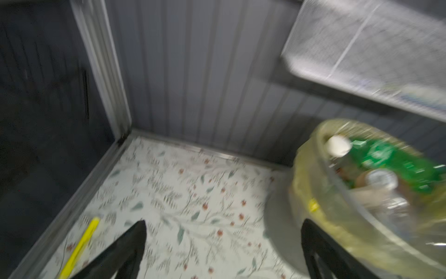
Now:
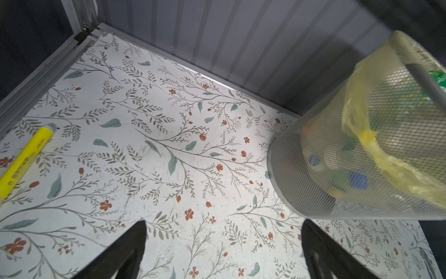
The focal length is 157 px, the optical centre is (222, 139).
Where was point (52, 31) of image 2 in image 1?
[103, 144]
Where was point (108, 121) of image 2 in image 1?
[134, 206]
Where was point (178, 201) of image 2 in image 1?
[185, 269]
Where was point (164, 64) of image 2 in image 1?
[175, 149]
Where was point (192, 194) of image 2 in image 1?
[196, 261]
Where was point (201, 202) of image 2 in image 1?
[204, 269]
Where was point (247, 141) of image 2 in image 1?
[243, 204]
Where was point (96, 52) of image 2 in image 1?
[129, 153]
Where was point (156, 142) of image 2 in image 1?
[168, 217]
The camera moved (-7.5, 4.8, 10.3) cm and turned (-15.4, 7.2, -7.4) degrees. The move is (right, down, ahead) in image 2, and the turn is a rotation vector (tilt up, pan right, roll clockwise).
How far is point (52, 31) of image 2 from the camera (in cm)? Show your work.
Same point in image 1: (103, 144)
Lens distortion: small, but non-square pixels can throw off triangulation
Depth by eye ≈ 32.6 cm
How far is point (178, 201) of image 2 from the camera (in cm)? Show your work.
Same point in image 1: (185, 269)
Lens distortion: small, but non-square pixels can throw off triangulation
Depth by eye ≈ 27.8 cm
